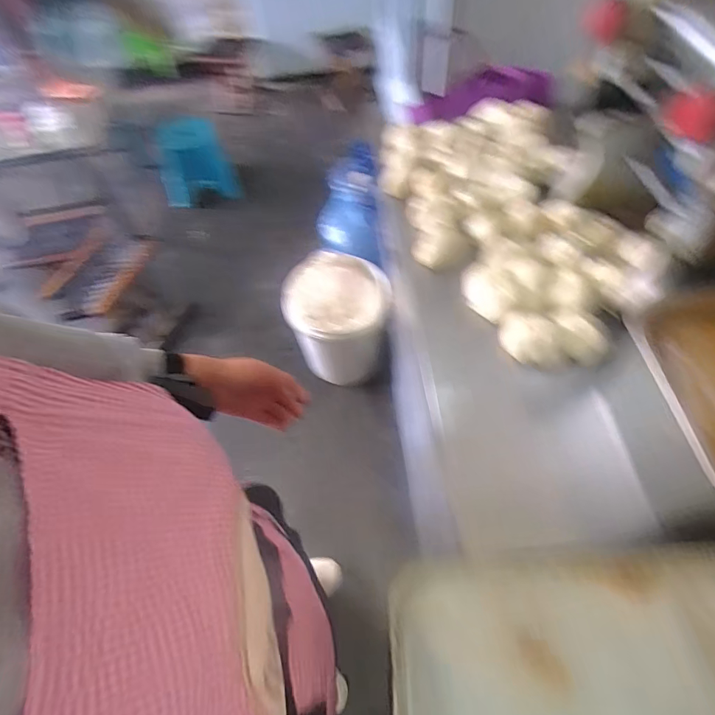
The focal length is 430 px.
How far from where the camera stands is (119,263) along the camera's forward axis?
1.55 metres

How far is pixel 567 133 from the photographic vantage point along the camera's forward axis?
842 millimetres

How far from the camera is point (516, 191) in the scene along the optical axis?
0.74 metres

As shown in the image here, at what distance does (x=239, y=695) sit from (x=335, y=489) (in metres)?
1.16

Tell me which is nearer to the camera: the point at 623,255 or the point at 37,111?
the point at 623,255

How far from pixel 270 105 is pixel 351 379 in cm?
162.9

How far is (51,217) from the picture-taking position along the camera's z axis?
5.493ft

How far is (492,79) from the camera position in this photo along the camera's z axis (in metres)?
1.09

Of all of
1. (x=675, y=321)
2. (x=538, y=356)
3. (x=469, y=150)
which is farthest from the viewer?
(x=469, y=150)

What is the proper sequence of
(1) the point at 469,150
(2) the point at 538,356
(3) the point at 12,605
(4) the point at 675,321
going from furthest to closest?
1. (1) the point at 469,150
2. (2) the point at 538,356
3. (4) the point at 675,321
4. (3) the point at 12,605

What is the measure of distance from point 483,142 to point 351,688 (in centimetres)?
125.7

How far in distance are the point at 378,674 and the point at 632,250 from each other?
43.20 inches

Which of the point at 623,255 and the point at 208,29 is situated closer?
the point at 623,255

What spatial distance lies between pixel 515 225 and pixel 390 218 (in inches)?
20.13

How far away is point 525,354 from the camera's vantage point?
0.61 meters

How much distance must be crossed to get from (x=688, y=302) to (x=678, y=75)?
31.3cm

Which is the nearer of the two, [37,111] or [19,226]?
[37,111]

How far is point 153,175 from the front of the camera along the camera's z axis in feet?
6.54

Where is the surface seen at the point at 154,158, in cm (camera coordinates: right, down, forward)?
(-93.0, -91.0, 195.7)

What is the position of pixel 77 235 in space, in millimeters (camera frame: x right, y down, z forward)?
(-1093, -477, 1670)

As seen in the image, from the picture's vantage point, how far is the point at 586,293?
0.64m

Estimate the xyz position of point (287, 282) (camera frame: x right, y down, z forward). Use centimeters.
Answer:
(-21.4, -22.8, 130.0)

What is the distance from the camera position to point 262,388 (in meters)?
0.54
